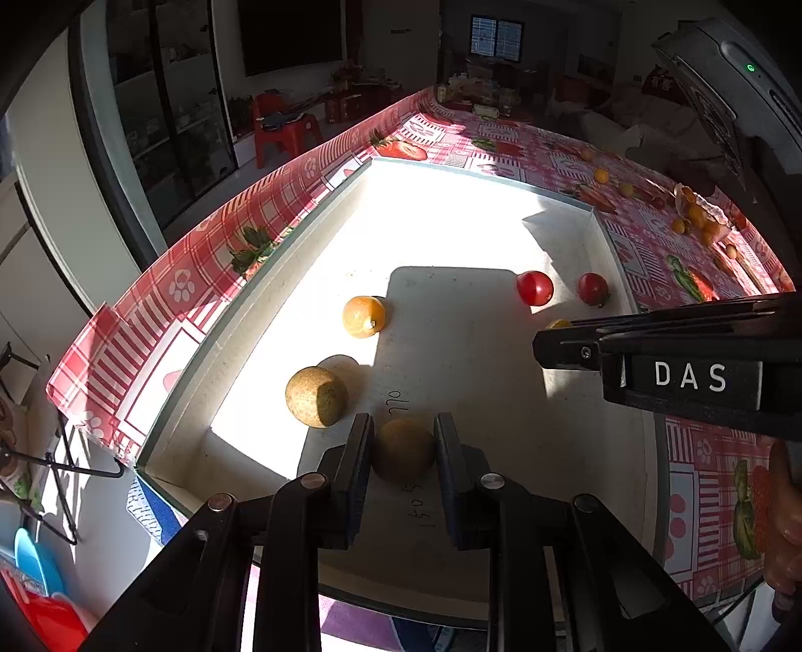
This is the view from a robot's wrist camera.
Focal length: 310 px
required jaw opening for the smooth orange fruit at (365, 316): 2.2 cm.
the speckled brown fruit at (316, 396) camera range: 11.5 cm.
